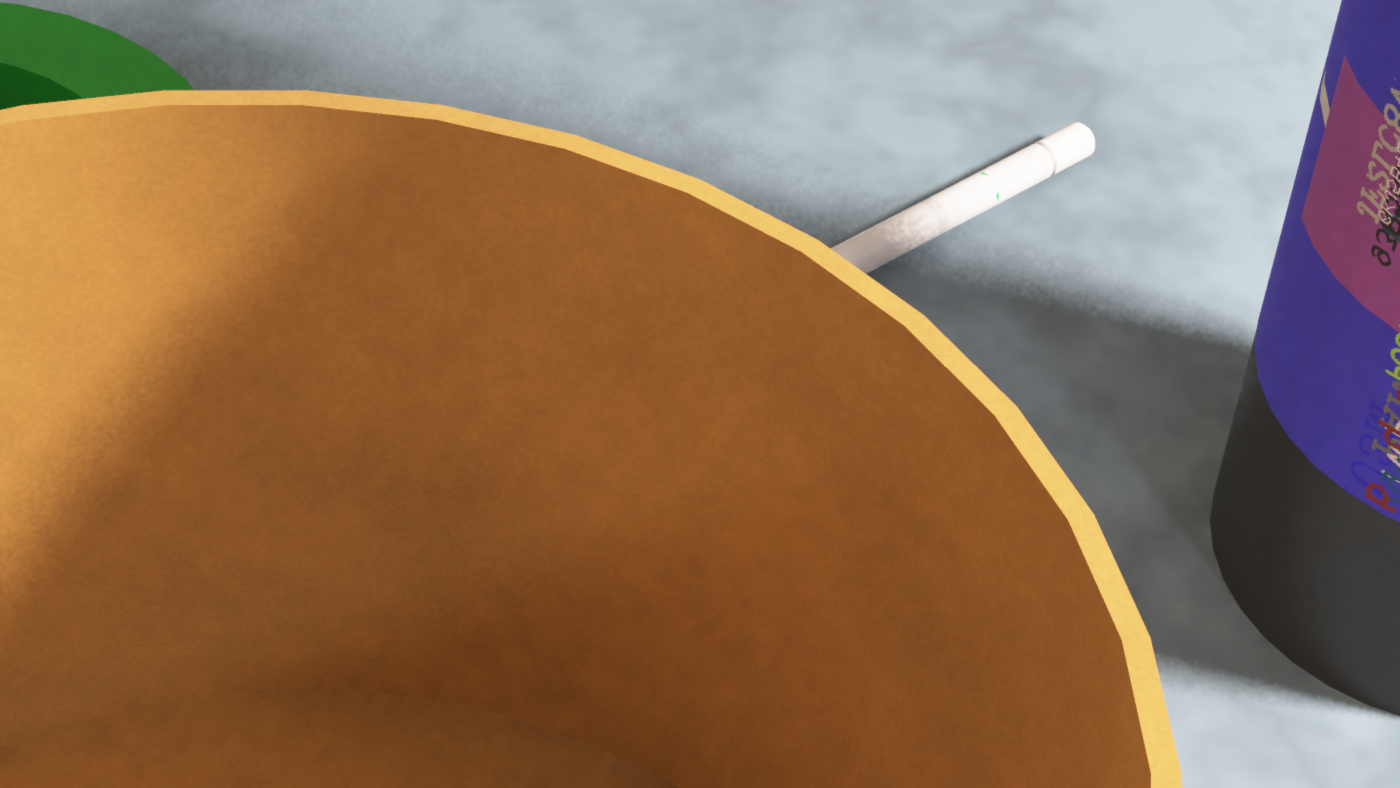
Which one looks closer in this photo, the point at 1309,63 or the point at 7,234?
the point at 7,234

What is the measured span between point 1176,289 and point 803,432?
0.572 feet

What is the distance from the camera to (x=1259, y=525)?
40.2cm

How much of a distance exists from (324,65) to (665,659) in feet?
0.634

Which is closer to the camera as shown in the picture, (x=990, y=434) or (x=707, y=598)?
(x=990, y=434)

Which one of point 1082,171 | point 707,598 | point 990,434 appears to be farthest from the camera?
point 1082,171

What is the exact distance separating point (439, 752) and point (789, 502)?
87 mm

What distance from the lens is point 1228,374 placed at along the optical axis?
454 millimetres

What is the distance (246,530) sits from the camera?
36.5cm

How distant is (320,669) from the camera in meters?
0.387

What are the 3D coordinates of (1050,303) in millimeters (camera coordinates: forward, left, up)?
(466, -65, 17)

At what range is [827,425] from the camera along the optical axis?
12.22 inches

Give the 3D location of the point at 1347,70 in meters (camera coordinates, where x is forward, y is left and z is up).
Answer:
(0.351, -0.090, 0.045)

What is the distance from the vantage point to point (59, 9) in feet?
1.703

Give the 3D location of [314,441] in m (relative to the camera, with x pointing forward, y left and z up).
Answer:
(0.354, 0.054, -0.007)

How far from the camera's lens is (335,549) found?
14.52 inches

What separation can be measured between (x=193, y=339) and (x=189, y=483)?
0.027m

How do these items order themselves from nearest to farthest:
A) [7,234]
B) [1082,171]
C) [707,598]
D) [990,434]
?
1. [990,434]
2. [7,234]
3. [707,598]
4. [1082,171]

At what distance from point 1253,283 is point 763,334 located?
188mm

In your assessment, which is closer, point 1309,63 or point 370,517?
point 370,517

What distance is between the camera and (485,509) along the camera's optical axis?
1.175 ft

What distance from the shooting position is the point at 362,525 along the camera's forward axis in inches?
14.36

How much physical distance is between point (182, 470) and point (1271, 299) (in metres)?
0.166
